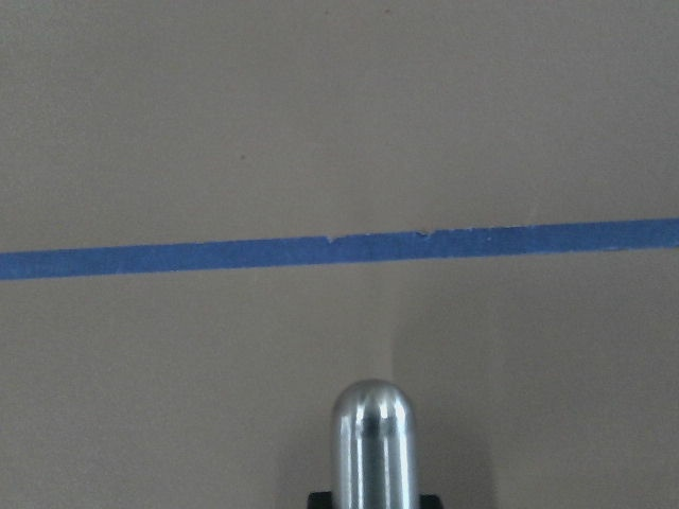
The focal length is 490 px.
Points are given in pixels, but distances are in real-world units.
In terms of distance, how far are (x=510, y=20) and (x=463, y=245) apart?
0.08m

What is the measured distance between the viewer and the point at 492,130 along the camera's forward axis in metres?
0.17

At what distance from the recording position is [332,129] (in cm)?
17.2

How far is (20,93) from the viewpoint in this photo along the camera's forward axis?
17.7cm

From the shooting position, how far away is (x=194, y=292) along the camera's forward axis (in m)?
0.17

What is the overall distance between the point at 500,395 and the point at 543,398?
0.048ft

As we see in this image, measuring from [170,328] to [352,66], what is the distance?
0.367ft

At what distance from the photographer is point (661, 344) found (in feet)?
0.55

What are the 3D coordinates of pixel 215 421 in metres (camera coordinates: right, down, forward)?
(-0.044, 0.058, 0.174)

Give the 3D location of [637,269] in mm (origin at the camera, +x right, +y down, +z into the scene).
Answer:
(101, 4, 167)

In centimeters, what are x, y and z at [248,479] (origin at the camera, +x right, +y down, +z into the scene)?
(-3.2, 7.8, 17.3)

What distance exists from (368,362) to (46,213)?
12.7 centimetres

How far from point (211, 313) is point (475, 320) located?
3.62 inches

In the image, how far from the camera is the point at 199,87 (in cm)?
17.4

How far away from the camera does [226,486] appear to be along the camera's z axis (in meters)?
0.17

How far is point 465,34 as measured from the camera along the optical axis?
17.0cm

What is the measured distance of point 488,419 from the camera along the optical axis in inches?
6.65

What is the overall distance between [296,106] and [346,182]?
3.2cm
